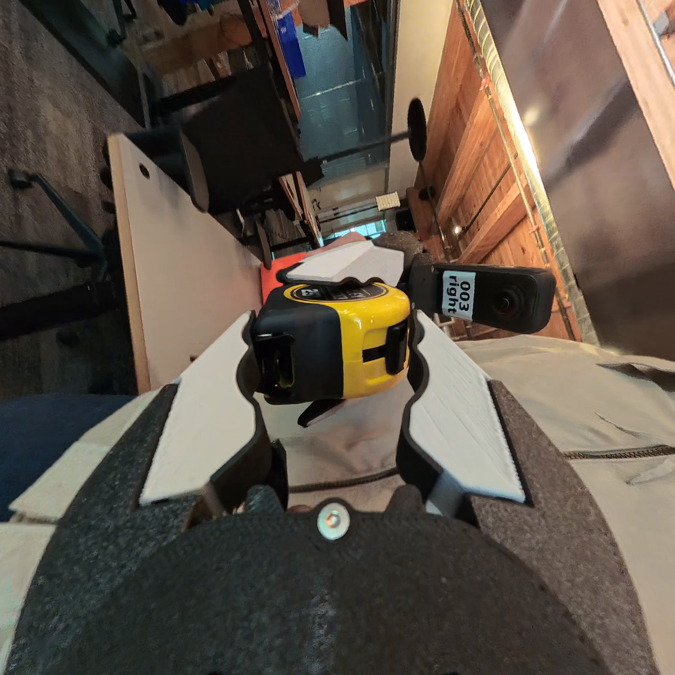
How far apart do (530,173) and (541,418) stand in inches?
106.73

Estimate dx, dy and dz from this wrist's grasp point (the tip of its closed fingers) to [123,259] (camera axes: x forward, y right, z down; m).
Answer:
(0.527, -0.513, -0.173)

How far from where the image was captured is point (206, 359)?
97 mm

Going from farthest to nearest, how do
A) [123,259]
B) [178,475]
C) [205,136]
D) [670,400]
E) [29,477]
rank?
[205,136] > [123,259] > [670,400] > [29,477] > [178,475]

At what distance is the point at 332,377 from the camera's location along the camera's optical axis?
13.0 cm

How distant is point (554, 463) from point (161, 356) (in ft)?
2.59

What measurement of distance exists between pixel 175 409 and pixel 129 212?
0.84m

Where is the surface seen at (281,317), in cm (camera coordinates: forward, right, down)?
(12.2, -2.4, -0.9)

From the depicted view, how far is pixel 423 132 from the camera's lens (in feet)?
6.79

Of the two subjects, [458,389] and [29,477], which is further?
[29,477]

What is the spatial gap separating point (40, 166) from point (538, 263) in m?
4.47

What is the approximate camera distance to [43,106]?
1285 mm

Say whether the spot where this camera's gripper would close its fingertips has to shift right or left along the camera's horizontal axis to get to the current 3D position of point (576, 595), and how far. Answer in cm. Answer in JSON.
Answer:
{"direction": "right", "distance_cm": 3.9}

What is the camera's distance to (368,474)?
232mm

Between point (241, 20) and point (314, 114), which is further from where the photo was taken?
point (314, 114)

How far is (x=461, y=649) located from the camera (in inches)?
1.51

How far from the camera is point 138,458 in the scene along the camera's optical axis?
0.217 feet

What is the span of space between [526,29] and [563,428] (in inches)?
105.41

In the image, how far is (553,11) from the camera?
1.74 m

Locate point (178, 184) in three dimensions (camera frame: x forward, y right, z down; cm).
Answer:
(95.4, -53.7, -51.7)

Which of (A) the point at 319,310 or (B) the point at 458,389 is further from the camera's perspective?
(A) the point at 319,310

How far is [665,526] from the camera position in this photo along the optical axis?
0.594 feet

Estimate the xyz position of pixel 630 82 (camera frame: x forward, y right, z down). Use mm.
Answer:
(1632, 1690, -1468)

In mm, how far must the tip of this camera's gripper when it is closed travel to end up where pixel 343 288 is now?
12

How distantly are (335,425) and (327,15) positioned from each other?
8.241 feet

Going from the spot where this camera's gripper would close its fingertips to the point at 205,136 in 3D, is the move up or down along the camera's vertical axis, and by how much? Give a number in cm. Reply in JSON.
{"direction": "up", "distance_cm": 71.9}

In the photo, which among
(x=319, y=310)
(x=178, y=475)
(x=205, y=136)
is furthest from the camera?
(x=205, y=136)
